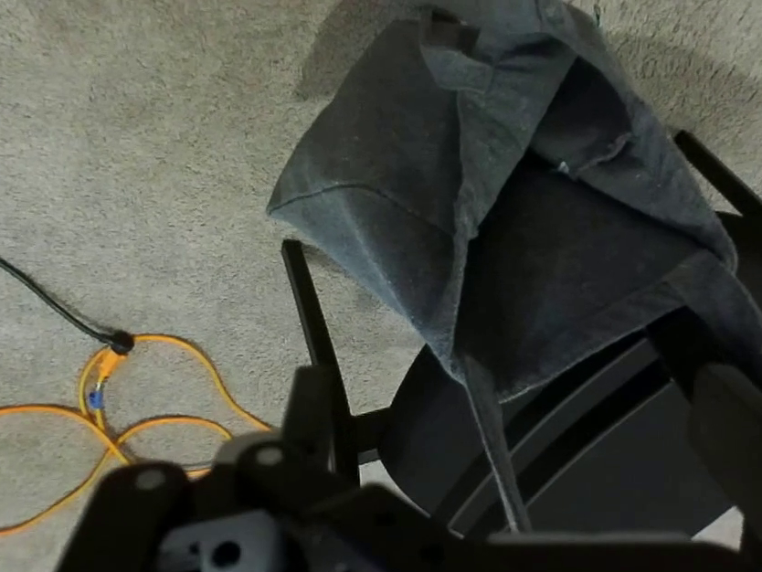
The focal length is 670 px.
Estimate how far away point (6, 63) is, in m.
0.80
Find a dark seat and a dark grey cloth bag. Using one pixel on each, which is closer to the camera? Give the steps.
Dark seat: at (611, 476), depth ~ 69.0 cm
Dark grey cloth bag: at (485, 184), depth ~ 41.1 cm
Depths: 41.1 < 69.0
Closer to the camera: dark grey cloth bag
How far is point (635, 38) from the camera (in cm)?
88.0
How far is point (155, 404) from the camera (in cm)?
117.3
